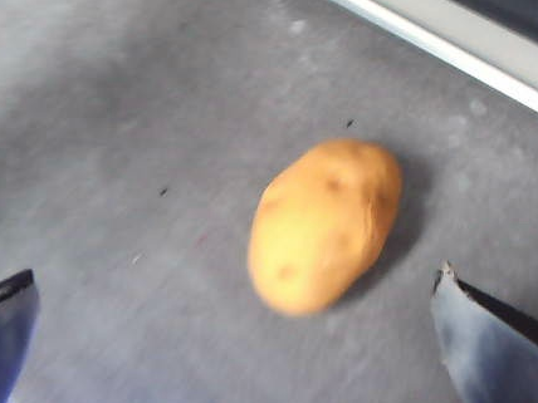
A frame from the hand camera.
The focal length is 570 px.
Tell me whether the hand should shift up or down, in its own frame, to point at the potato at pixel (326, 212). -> down
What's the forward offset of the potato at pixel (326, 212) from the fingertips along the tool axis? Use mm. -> 123
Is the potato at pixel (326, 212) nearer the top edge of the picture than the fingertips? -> yes
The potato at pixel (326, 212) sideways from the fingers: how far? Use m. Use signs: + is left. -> -0.041
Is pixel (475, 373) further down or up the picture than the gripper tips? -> down
